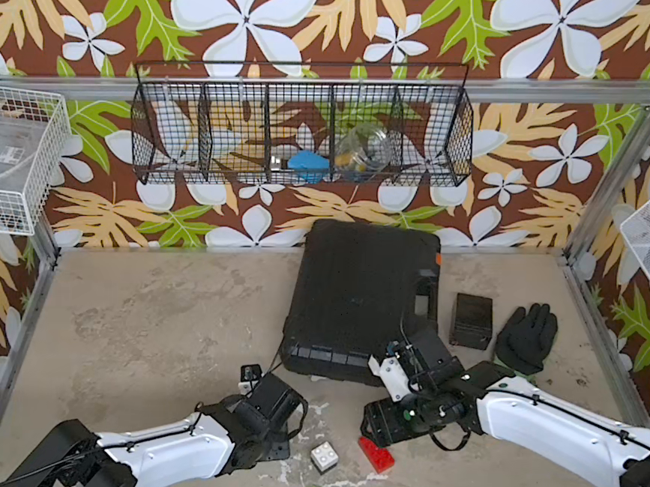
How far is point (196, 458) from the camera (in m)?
0.59
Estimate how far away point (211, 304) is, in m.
1.14
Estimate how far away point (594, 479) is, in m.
0.51
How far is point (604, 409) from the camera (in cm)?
99.2
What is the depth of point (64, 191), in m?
1.14
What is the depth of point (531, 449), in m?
0.58
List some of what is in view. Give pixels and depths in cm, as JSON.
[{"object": "black plastic tool case", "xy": [362, 291], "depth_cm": 106.6}, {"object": "small black box", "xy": [472, 327], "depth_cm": 104.6}, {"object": "black work glove", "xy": [522, 344], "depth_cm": 105.7}, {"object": "blue object in basket", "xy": [310, 167], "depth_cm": 94.9}]
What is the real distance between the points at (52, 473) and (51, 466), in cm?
0.6
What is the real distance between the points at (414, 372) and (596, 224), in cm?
72.9
